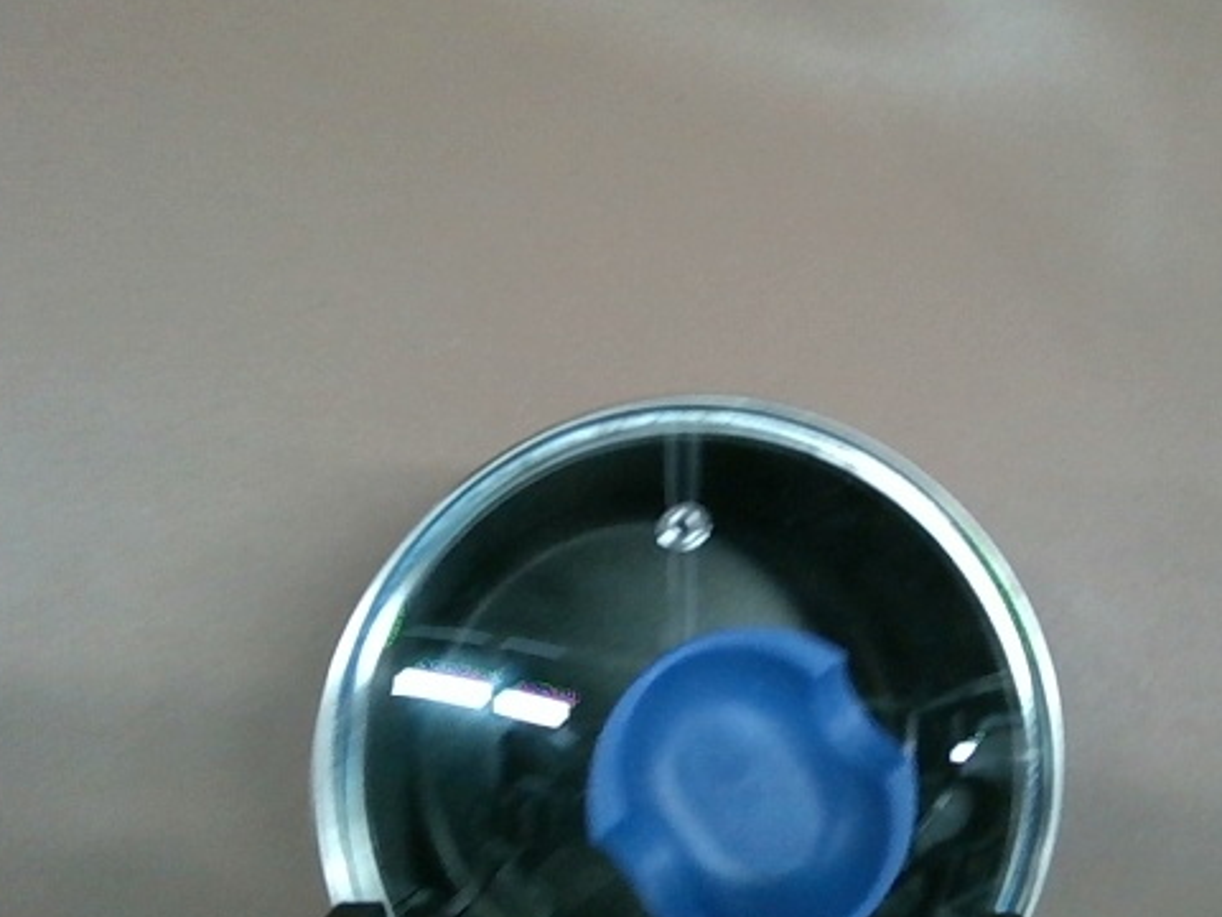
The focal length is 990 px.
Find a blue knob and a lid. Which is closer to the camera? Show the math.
Blue knob: pixel (749, 788), depth ≈ 18.3 cm
Lid: pixel (675, 597), depth ≈ 25.3 cm
Depths: 18.3 < 25.3
Closer to the camera: blue knob
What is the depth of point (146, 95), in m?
0.30
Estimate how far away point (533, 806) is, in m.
0.24
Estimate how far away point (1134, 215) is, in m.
0.36
